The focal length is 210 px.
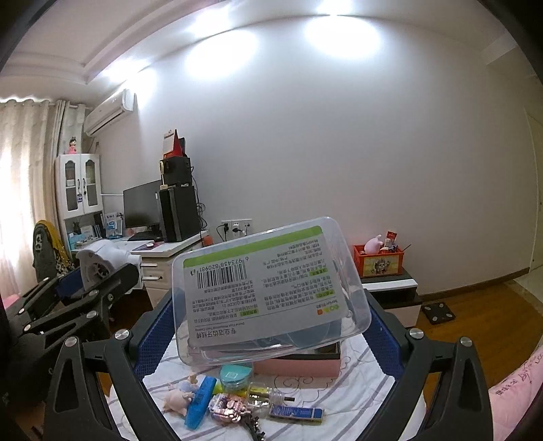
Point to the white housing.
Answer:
[102, 261]

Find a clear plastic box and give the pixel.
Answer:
(268,288)

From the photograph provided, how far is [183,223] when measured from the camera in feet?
4.44

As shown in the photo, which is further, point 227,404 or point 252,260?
point 227,404

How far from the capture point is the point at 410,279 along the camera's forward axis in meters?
1.08

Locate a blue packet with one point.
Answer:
(295, 414)

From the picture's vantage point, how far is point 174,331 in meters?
0.09

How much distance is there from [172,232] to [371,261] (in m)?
1.32

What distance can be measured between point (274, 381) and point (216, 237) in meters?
1.41

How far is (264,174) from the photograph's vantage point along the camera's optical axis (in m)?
1.45

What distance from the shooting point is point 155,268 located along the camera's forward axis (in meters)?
1.16

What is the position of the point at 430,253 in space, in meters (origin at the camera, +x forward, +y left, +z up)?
(1.298, -1.312, -0.168)

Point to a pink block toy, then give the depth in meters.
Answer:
(231, 409), 0.219 meters

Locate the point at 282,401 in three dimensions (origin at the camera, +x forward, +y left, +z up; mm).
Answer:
(231, -23, -247)

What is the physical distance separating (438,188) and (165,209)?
2.00m

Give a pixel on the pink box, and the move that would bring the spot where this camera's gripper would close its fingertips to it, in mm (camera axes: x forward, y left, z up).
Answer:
(299, 368), offset (161, -52, -187)

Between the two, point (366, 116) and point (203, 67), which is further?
point (203, 67)

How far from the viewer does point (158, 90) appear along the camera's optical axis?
1456mm

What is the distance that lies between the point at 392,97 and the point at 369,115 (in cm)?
28.3

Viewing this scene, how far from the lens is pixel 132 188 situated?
1.54 metres

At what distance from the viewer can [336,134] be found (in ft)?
4.20

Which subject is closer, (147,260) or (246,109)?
(147,260)

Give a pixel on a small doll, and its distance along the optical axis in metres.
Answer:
[178,397], 0.222 metres
